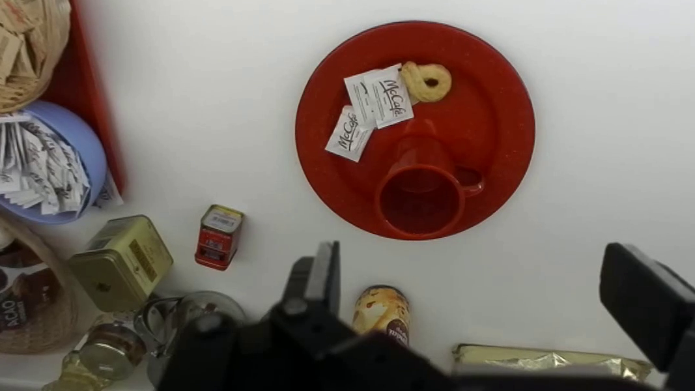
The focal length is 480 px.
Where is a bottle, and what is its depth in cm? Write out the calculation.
Position in the image: (382, 308)
Endpoints: (354, 304), (410, 318)
Size in the image = sqrt((410 - 354)^2 + (318 - 304)^2) = 58 px
True size ≈ 7.2 cm
Depth = focal length * true size / size in the image = 480 * 7.2 / 58 = 59.6 cm
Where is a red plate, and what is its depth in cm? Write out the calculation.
Position in the image: (316, 161)
Endpoints: (296, 130), (534, 130)
Size in the image = 534 - 296 = 238 px
True size ≈ 24.6 cm
Depth = focal length * true size / size in the image = 480 * 24.6 / 238 = 49.6 cm
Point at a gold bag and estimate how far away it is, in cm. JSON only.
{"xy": [551, 362], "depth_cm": 67.4}
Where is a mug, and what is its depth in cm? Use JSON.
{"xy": [424, 154], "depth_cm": 47.8}
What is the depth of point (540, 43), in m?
0.452
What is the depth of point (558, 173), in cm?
52.5
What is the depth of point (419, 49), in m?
0.458
